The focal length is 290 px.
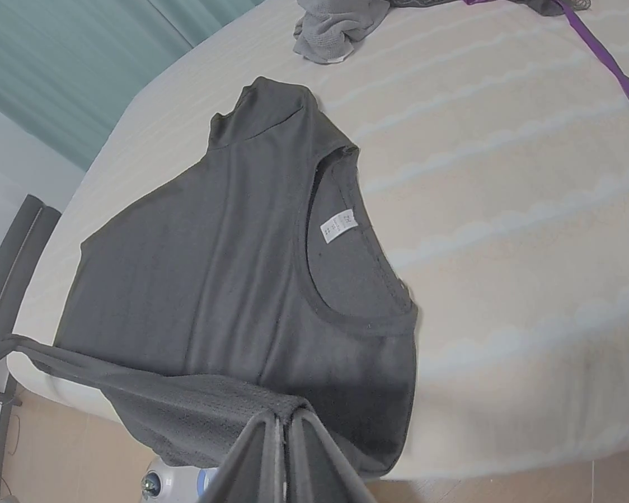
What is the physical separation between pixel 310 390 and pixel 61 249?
86.4 cm

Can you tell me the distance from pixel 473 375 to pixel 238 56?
0.816 meters

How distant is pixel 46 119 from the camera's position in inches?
64.33

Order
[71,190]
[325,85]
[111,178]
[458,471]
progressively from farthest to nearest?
1. [71,190]
2. [111,178]
3. [325,85]
4. [458,471]

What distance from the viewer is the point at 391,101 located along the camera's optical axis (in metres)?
0.298

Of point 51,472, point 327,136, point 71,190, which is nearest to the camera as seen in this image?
point 327,136

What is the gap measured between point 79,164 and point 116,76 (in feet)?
3.721

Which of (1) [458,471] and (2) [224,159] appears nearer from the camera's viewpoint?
(1) [458,471]

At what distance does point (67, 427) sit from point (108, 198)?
4.109 ft

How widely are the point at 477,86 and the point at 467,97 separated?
0.066 ft

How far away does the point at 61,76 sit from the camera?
137.7 cm

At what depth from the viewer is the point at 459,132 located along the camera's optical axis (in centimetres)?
23.9

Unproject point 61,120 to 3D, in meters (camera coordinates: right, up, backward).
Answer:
(-1.986, 1.094, -1.680)

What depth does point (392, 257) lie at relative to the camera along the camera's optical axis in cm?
21.4

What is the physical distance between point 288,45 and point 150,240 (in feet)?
1.541

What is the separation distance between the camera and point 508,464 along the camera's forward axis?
131 millimetres

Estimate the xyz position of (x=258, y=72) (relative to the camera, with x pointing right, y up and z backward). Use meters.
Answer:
(-0.102, 0.353, -0.513)

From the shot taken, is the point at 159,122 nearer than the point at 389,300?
No

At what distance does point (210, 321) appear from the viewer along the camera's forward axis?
258 millimetres

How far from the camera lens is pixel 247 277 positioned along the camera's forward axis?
0.862ft

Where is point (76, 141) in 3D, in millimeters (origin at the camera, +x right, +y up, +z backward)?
(-1996, 971, -1895)

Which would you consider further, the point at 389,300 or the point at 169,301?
the point at 169,301

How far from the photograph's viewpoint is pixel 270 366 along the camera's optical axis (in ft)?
0.686
